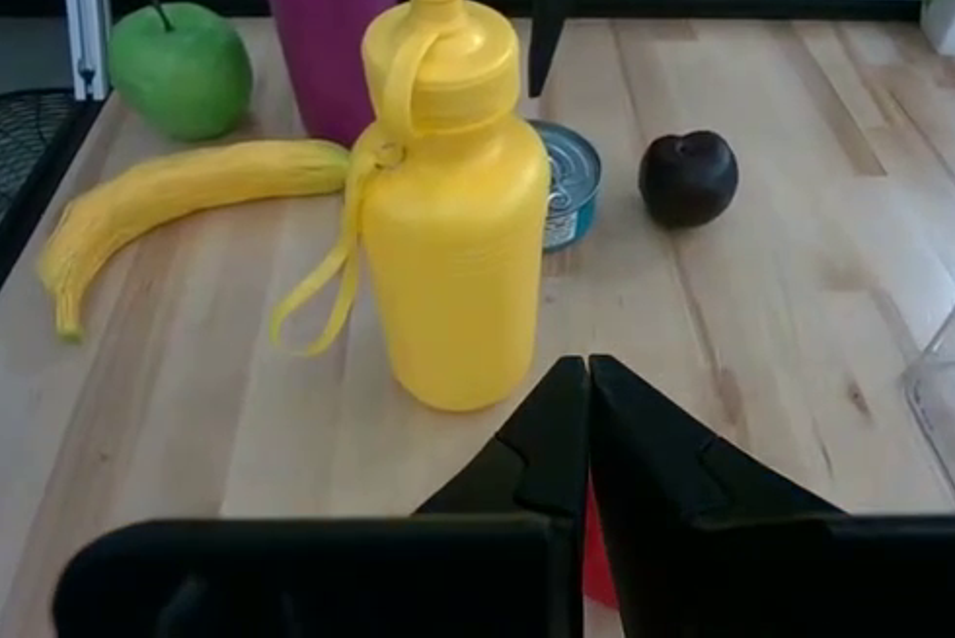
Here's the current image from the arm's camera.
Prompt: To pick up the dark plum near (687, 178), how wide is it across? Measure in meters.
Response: ~0.055 m.

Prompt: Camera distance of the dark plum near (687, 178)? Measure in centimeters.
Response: ~35.7 cm.

